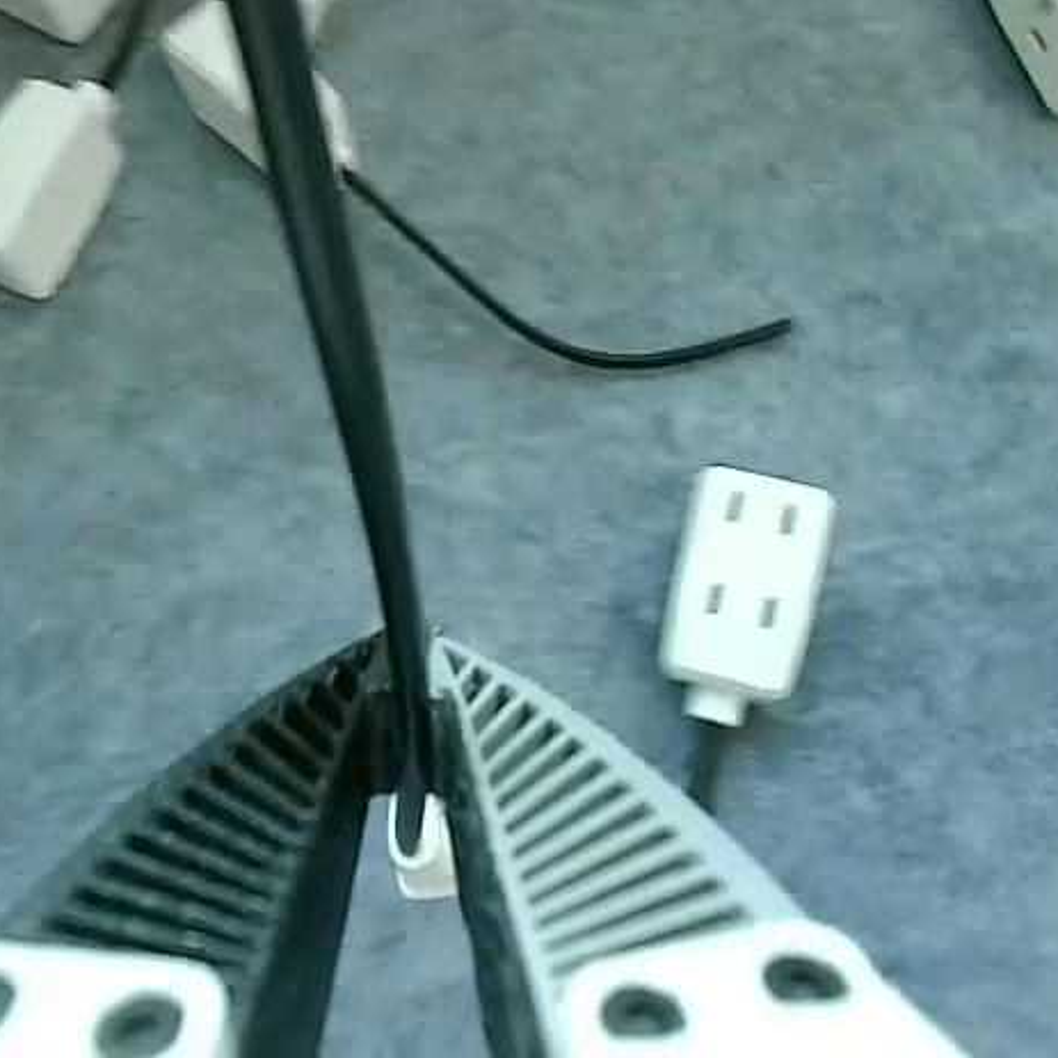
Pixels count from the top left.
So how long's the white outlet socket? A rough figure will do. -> roughly 57 millimeters
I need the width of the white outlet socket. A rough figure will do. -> roughly 31 millimeters
